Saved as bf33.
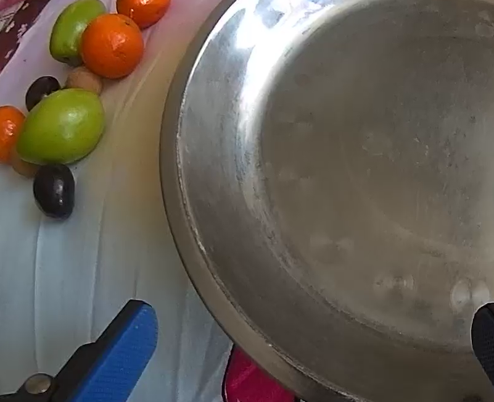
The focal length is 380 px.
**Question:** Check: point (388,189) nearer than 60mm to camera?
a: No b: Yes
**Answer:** a

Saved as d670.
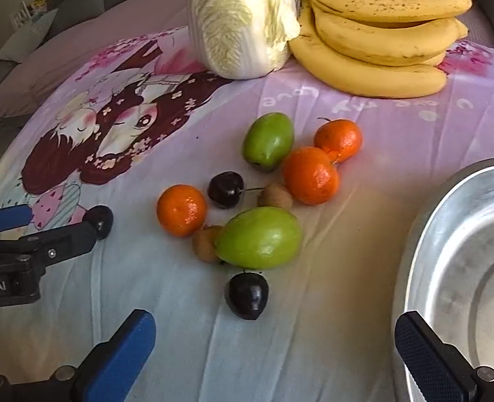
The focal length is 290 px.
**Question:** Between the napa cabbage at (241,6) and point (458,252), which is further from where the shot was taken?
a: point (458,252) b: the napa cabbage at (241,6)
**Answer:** b

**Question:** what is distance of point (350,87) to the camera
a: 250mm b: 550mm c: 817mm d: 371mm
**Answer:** a

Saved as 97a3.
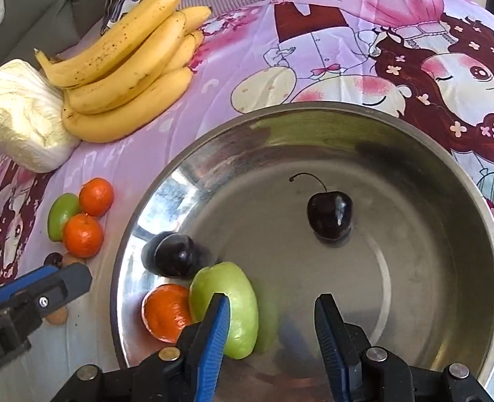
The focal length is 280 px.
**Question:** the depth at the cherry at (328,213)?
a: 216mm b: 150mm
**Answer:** b

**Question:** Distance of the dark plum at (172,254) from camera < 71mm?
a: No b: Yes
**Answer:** a

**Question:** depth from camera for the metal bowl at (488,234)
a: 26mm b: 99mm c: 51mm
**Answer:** b

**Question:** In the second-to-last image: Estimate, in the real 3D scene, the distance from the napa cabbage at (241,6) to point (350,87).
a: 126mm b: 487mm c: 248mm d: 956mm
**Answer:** a

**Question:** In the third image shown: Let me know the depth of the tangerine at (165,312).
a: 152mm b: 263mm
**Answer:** a

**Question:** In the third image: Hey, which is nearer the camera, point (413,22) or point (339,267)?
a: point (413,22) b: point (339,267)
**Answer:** b

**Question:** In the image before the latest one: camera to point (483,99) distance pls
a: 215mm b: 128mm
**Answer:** a

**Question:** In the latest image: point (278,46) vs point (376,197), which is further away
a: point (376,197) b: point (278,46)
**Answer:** b

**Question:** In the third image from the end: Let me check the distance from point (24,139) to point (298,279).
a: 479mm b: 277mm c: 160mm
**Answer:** c

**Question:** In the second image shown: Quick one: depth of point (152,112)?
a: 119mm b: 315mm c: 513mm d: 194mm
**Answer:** b

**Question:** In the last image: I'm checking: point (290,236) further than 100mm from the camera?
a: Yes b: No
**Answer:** a

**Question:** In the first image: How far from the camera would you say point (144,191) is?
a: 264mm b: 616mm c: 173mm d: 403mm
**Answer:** c

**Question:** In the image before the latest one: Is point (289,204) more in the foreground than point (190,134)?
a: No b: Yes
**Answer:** b

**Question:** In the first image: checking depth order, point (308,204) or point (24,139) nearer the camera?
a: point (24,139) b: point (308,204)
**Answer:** b

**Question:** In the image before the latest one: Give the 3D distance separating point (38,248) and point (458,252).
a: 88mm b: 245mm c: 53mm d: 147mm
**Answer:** b

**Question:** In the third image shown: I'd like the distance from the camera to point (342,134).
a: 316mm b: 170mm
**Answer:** b

